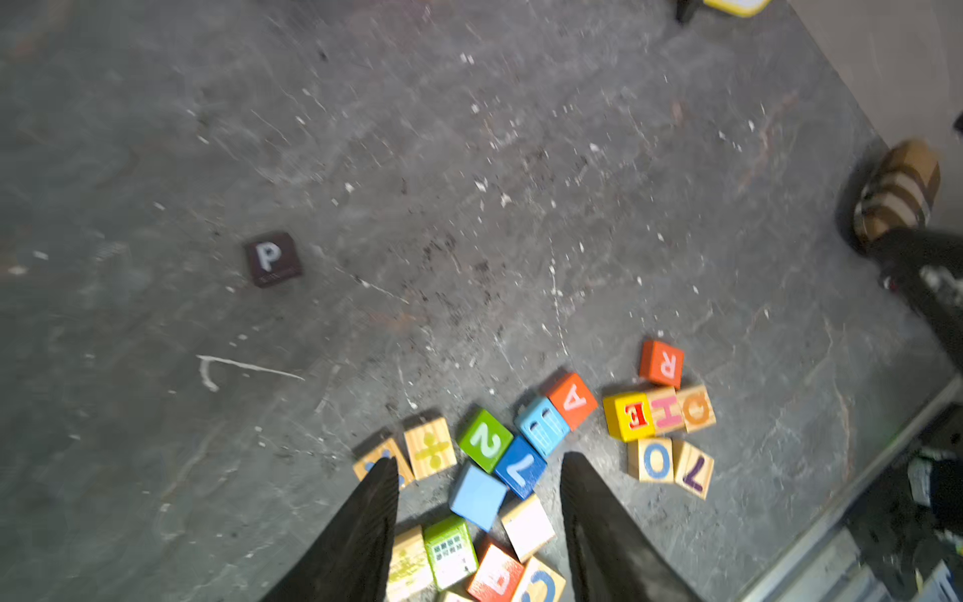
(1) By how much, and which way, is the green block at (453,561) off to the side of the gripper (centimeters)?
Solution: left 1.8 cm
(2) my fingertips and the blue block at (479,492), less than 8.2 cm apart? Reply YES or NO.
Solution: NO
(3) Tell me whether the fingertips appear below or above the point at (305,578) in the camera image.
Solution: above
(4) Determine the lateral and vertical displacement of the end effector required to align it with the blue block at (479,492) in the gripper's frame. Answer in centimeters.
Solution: left 0.1 cm, down 13.4 cm
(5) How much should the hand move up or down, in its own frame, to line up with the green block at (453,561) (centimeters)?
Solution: down 15.7 cm
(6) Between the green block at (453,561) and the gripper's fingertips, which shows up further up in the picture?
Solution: the gripper's fingertips
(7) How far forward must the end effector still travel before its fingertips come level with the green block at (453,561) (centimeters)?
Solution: around 5.6 cm
